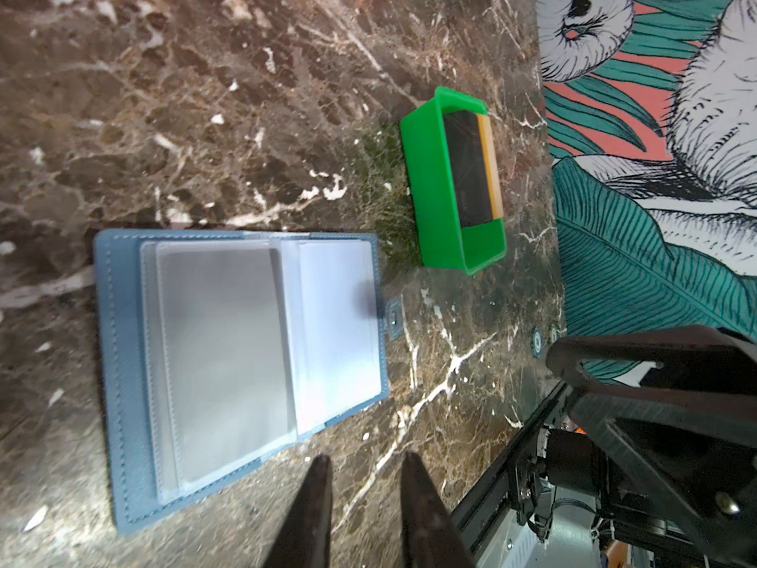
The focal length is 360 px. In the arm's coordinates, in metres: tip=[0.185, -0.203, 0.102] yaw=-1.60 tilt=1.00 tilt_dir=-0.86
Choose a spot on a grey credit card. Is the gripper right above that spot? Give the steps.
Grey credit card: at (222, 357)
Spot straight below the gripper: (205, 420)
Error right in the picture ≈ 0.006 m
Error up in the picture ≈ 0.023 m
Picture right, in the arm's axes = (cos(yaw), sin(yaw)) = (cos(-1.60), sin(-1.60)) = (-0.029, -1.000)
Picture up, in the arm's axes = (-sin(yaw), cos(yaw)) = (1.000, -0.029)
Move = error right · picture right + error up · picture up = 0.006 · (-0.029, -1.000) + 0.023 · (1.000, -0.029) = (0.023, -0.007) m
Goal = tip + move = (0.185, -0.203) + (0.023, -0.007) = (0.208, -0.210) m
Length of the move = √(0.023² + (-0.007)²) = 0.024 m
Lined up (within 0.02 m)? 0.024 ≥ 0.02, so no
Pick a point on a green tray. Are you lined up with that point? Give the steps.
Green tray: at (449, 180)
Spot straight below the gripper: (205, 420)
Error right in the picture ≈ 0.152 m
Error up in the picture ≈ 0.131 m
Picture right, in the arm's axes = (cos(yaw), sin(yaw)) = (cos(-1.60), sin(-1.60)) = (-0.029, -1.000)
Picture up, in the arm's axes = (-sin(yaw), cos(yaw)) = (1.000, -0.029)
Move = error right · picture right + error up · picture up = 0.152 · (-0.029, -1.000) + 0.131 · (1.000, -0.029) = (0.127, -0.156) m
Goal = tip + move = (0.185, -0.203) + (0.127, -0.156) = (0.312, -0.359) m
Length of the move = √(0.127² + (-0.156)²) = 0.201 m
Lined up (within 0.02 m)? 0.201 ≥ 0.02, so no
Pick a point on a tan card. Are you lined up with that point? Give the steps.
Tan card: at (490, 163)
Spot straight below the gripper: (205, 420)
Error right in the picture ≈ 0.224 m
Error up in the picture ≈ 0.165 m
Picture right, in the arm's axes = (cos(yaw), sin(yaw)) = (cos(-1.60), sin(-1.60)) = (-0.029, -1.000)
Picture up, in the arm's axes = (-sin(yaw), cos(yaw)) = (1.000, -0.029)
Move = error right · picture right + error up · picture up = 0.224 · (-0.029, -1.000) + 0.165 · (1.000, -0.029) = (0.159, -0.229) m
Goal = tip + move = (0.185, -0.203) + (0.159, -0.229) = (0.344, -0.432) m
Length of the move = √(0.159² + (-0.229)²) = 0.279 m
Lined up (within 0.02 m)? 0.279 ≥ 0.02, so no
